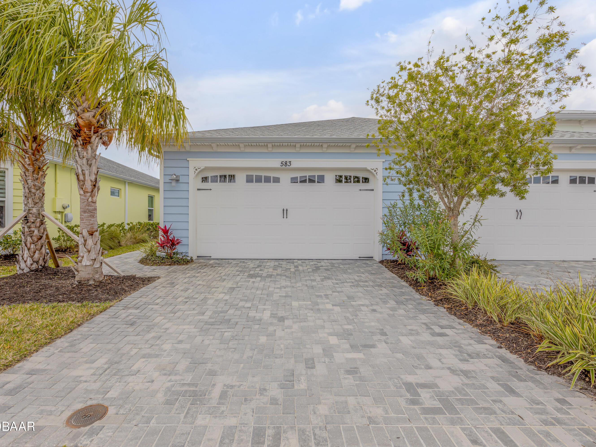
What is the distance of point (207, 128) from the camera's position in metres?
8.31

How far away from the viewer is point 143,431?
1.74 m

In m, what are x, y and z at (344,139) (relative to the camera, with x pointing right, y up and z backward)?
(1.10, 2.03, -7.06)

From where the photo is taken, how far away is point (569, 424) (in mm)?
1915

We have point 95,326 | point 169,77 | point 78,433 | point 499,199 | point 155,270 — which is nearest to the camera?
point 78,433

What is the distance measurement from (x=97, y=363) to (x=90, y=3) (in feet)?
14.7

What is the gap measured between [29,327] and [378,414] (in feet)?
12.0

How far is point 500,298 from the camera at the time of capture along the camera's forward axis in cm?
386

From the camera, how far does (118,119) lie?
463cm

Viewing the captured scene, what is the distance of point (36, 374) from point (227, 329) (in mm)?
1652

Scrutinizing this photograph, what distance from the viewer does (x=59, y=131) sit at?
5.06m

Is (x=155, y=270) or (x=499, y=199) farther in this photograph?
(x=499, y=199)

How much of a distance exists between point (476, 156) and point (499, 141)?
0.56m

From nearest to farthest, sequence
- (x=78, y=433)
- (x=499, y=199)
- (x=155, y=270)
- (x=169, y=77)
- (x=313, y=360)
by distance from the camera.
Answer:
(x=78, y=433), (x=313, y=360), (x=169, y=77), (x=155, y=270), (x=499, y=199)

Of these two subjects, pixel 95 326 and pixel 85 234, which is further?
pixel 85 234

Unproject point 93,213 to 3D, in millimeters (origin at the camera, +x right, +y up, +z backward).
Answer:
(-3347, 164, -4577)

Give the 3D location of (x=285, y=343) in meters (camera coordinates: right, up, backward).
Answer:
(-0.14, -1.23, -2.98)

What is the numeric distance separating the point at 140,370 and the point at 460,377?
8.67ft

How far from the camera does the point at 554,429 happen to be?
6.13 ft

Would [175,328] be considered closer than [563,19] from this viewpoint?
Yes

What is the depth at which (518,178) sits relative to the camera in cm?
456

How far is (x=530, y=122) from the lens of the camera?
468cm

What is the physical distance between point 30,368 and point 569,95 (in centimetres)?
760
